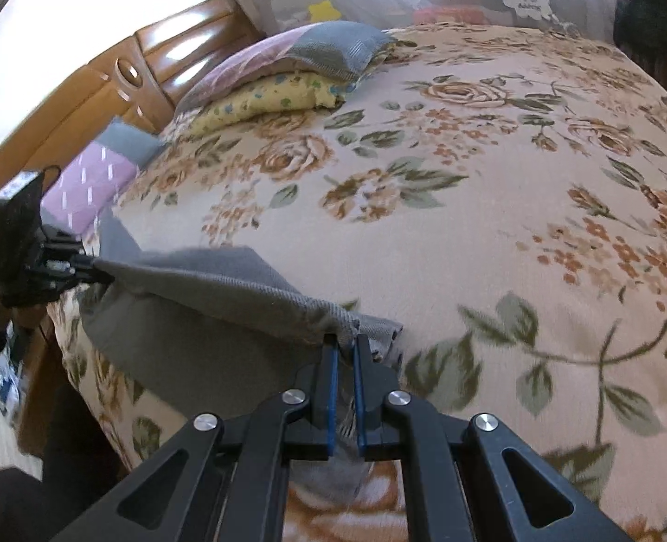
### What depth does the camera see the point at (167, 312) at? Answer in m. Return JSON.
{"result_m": 0.271}

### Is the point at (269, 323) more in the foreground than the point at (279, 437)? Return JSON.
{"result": false}

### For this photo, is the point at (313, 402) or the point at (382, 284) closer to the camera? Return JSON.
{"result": "point at (313, 402)"}

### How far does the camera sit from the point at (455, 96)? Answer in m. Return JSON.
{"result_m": 0.405}

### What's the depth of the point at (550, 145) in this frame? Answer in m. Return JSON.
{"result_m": 0.273}

